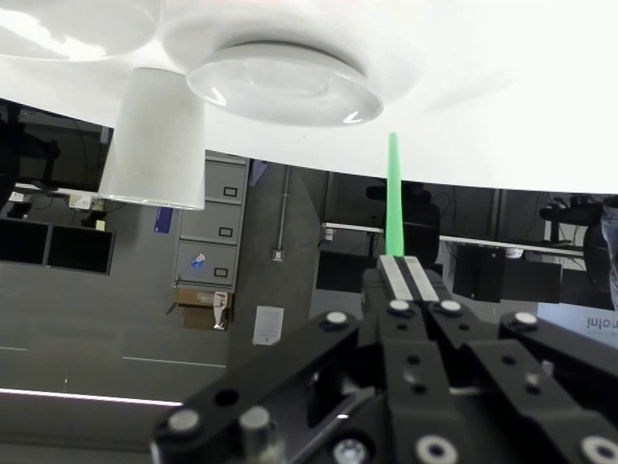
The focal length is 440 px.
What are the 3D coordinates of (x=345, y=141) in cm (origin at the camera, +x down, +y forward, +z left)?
(-10.8, 52.7, -4.4)

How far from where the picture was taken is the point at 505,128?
1.322 feet

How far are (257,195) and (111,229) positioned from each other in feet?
4.544

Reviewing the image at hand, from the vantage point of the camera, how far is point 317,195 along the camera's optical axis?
136.42 inches

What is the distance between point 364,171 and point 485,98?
1.247 feet

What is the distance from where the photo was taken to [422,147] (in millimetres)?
511

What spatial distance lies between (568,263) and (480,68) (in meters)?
4.315

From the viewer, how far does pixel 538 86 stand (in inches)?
11.69

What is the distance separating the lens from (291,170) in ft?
11.309

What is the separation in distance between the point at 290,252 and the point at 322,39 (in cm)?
318.7

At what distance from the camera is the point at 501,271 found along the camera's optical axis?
348.7cm

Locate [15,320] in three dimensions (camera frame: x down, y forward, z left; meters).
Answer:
(0.754, 3.771, 2.499)

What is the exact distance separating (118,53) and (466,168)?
470mm

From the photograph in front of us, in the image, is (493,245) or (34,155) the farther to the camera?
(493,245)

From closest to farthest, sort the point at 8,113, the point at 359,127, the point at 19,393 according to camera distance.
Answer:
the point at 359,127 < the point at 8,113 < the point at 19,393

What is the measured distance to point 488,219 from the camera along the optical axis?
385.8 cm

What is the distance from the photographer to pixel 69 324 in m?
3.806

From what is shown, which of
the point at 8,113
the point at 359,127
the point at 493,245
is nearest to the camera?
the point at 359,127

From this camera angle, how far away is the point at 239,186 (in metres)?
3.292

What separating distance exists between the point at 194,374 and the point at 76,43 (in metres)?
3.967

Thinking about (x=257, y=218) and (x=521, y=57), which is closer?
(x=521, y=57)

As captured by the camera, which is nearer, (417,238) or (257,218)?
(417,238)

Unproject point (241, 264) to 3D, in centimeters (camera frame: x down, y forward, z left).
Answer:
(25.1, 340.8, 52.3)
